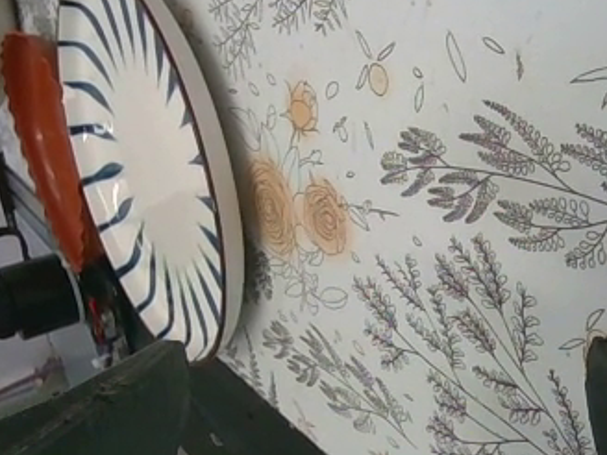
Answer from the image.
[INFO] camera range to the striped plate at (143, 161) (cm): 39
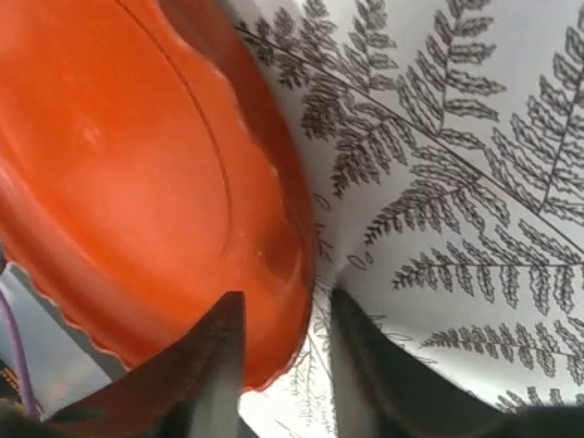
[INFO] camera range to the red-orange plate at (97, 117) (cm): 16
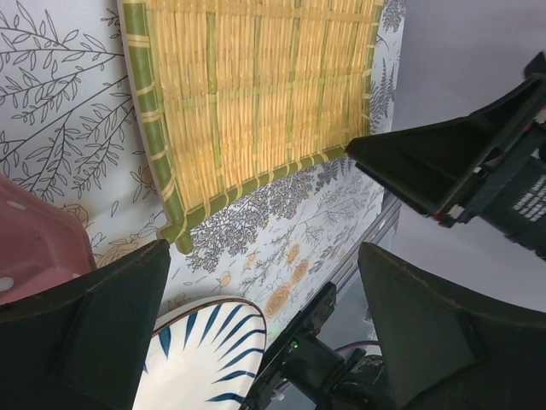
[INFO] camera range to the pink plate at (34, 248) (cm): 13
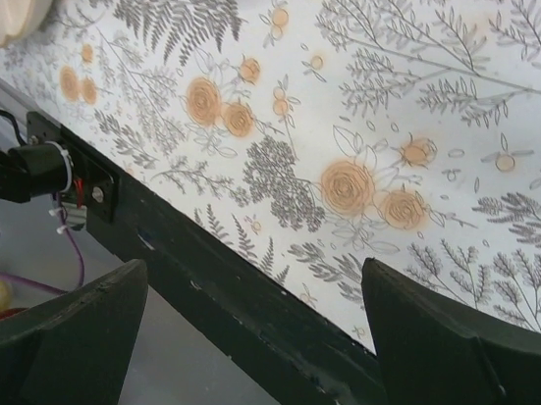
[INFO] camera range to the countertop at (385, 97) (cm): 25
